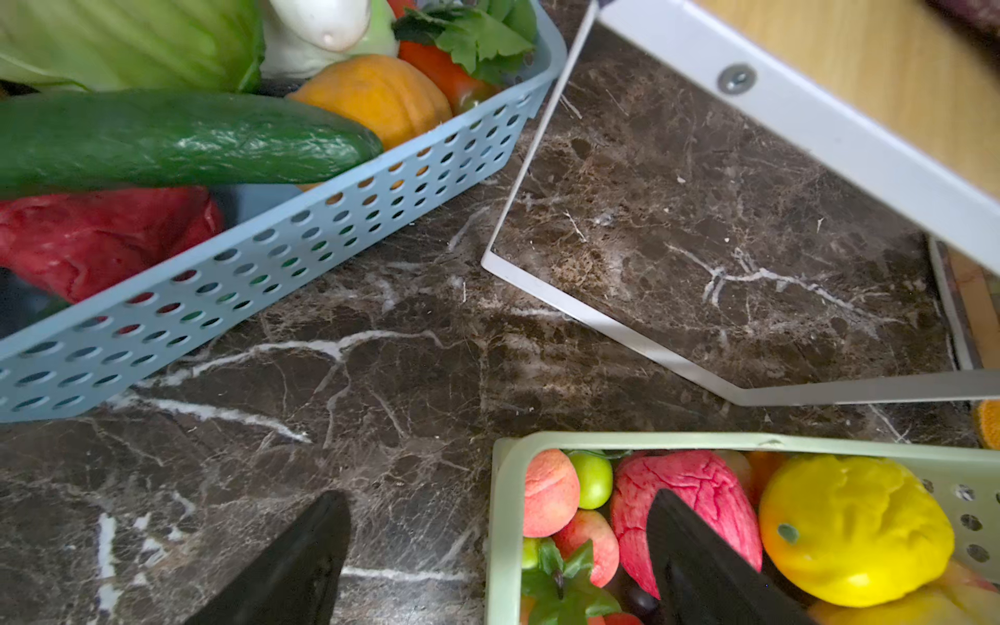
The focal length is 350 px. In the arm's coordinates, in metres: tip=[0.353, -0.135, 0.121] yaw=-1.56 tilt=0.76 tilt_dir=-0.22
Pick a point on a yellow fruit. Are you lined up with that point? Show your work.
Yellow fruit: at (373, 87)
Spot straight below the gripper: (450, 463)
Error right in the image ≈ -0.046 m
Error up in the image ≈ 0.155 m
Image right, in the arm's axes = (cos(yaw), sin(yaw)) = (cos(-1.56), sin(-1.56)) = (0.011, -1.000)
Image up, in the arm's axes = (-sin(yaw), cos(yaw)) = (1.000, 0.011)
Move = error right × image right + error up × image up = -0.046 × (0.011, -1.000) + 0.155 × (1.000, 0.011) = (0.154, 0.048) m
New position = tip + move = (0.353, -0.135) + (0.154, 0.048) = (0.507, -0.087) m
Distance to move = √(0.154² + 0.048²) = 0.161 m
Lined up (within 0.02 m)? 0.161 ≥ 0.02, so no
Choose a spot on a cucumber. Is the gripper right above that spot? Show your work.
Cucumber: at (137, 137)
Spot straight below the gripper: (450, 463)
Error right in the image ≈ -0.114 m
Error up in the image ≈ 0.106 m
Image right, in the arm's axes = (cos(yaw), sin(yaw)) = (cos(-1.56), sin(-1.56)) = (0.011, -1.000)
Image up, in the arm's axes = (-sin(yaw), cos(yaw)) = (1.000, 0.011)
Move = error right × image right + error up × image up = -0.114 × (0.011, -1.000) + 0.106 × (1.000, 0.011) = (0.105, 0.115) m
New position = tip + move = (0.353, -0.135) + (0.105, 0.115) = (0.458, -0.020) m
Distance to move = √(0.105² + 0.115²) = 0.156 m
Lined up (within 0.02 m)? 0.156 ≥ 0.02, so no
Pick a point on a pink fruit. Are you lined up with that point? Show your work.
Pink fruit: at (588, 526)
Spot straight below the gripper: (450, 463)
Error right in the image ≈ 0.067 m
Error up in the image ≈ -0.026 m
Image right, in the arm's axes = (cos(yaw), sin(yaw)) = (cos(-1.56), sin(-1.56)) = (0.011, -1.000)
Image up, in the arm's axes = (-sin(yaw), cos(yaw)) = (1.000, 0.011)
Move = error right × image right + error up × image up = 0.067 × (0.011, -1.000) + (-0.026) × (1.000, 0.011) = (-0.025, -0.067) m
New position = tip + move = (0.353, -0.135) + (-0.025, -0.067) = (0.328, -0.202) m
Distance to move = √((-0.025)² + (-0.067)²) = 0.072 m
Lined up (within 0.02 m)? 0.072 ≥ 0.02, so no
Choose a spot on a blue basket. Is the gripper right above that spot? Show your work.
Blue basket: at (456, 159)
Spot straight below the gripper: (450, 463)
Error right in the image ≈ -0.007 m
Error up in the image ≈ 0.147 m
Image right, in the arm's axes = (cos(yaw), sin(yaw)) = (cos(-1.56), sin(-1.56)) = (0.011, -1.000)
Image up, in the arm's axes = (-sin(yaw), cos(yaw)) = (1.000, 0.011)
Move = error right × image right + error up × image up = -0.007 × (0.011, -1.000) + 0.147 × (1.000, 0.011) = (0.147, 0.009) m
New position = tip + move = (0.353, -0.135) + (0.147, 0.009) = (0.500, -0.126) m
Distance to move = √(0.147² + 0.009²) = 0.147 m
Lined up (within 0.02 m)? 0.147 ≥ 0.02, so no
